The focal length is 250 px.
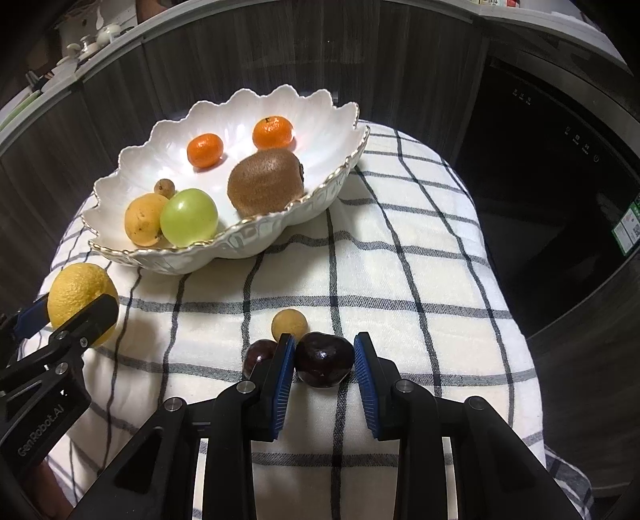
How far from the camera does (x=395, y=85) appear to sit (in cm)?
52.5

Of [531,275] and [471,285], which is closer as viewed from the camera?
[471,285]

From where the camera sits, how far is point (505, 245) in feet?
1.665

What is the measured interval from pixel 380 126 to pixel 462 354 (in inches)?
12.97

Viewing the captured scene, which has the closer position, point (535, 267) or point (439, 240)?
point (439, 240)

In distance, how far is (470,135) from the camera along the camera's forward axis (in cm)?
55.8

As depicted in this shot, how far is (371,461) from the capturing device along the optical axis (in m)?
0.111

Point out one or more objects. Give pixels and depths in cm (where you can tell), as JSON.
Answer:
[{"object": "black appliance door", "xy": [552, 160]}, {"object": "bowl", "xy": [132, 160], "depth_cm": 20.9}, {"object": "small yellow fruit", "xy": [289, 323], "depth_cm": 14.1}, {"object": "dark cherry", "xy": [324, 359], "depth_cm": 11.1}]

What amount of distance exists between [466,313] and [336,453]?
13.1 centimetres

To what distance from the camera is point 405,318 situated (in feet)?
0.525

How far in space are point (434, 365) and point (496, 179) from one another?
0.611 meters

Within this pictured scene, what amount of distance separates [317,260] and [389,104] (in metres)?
0.660

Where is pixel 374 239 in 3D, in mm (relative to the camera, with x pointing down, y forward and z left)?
(-30, 198, -41)

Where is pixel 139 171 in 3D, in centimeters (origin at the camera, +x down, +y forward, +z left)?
(-12.6, 21.8, 22.5)

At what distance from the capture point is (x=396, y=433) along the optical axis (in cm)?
6.2

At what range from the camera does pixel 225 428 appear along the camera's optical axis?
0.178 feet

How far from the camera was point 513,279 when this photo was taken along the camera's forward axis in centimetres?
44.7

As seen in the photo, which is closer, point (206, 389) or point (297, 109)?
point (206, 389)
